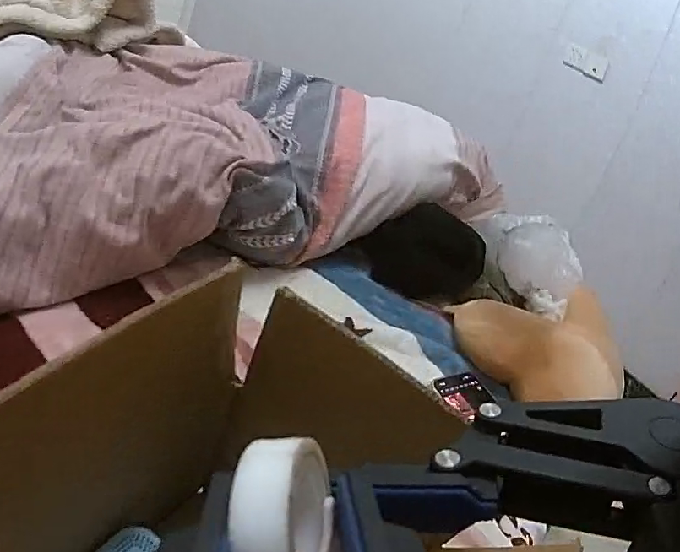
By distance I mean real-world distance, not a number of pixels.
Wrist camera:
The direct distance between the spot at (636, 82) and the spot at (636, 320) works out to 0.89 m.
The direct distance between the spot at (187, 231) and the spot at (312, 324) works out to 0.30 m.
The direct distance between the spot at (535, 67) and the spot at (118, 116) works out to 1.75 m.
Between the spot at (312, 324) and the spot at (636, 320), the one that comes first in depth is the spot at (312, 324).
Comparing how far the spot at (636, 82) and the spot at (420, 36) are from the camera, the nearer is the spot at (636, 82).
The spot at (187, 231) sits 0.48 m from the camera.
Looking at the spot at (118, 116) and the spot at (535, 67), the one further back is the spot at (535, 67).
